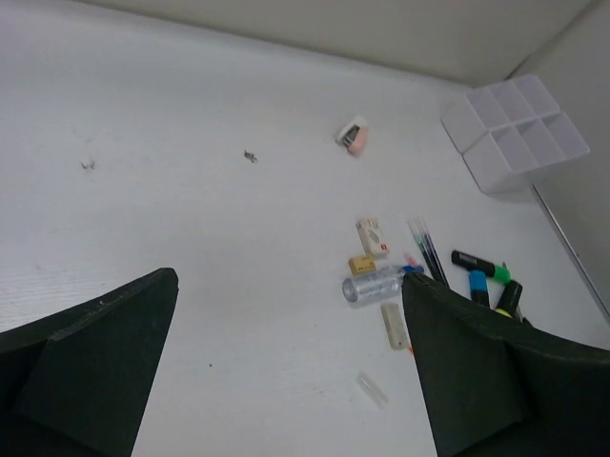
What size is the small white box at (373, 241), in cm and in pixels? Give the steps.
Physical size ≈ 5.6 cm
Edge pixels: (366, 218), (378, 255)
Size in pixels = √((378 - 366)² + (255 - 218)²) = 39 px
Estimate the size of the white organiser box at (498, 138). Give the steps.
Physical size ≈ 19.8 cm
Edge pixels: (464, 158), (558, 105)
Size in pixels = √((558 - 464)² + (158 - 105)²) = 108 px
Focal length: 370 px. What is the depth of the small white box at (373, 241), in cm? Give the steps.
Distance from the camera = focal length · physical size / size in pixels = 370 · 5.6 / 39 = 53.1 cm
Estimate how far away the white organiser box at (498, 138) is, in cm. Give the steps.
Distance from the camera = focal length · physical size / size in pixels = 370 · 19.8 / 108 = 67.8 cm
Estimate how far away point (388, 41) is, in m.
0.733
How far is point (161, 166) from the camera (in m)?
0.456
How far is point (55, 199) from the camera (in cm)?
38.7
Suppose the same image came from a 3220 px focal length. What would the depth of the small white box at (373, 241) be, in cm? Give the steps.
Distance from the camera = focal length · physical size / size in pixels = 3220 · 5.6 / 39 = 462.4 cm
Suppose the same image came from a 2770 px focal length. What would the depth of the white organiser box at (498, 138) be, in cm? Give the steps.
Distance from the camera = focal length · physical size / size in pixels = 2770 · 19.8 / 108 = 507.8 cm
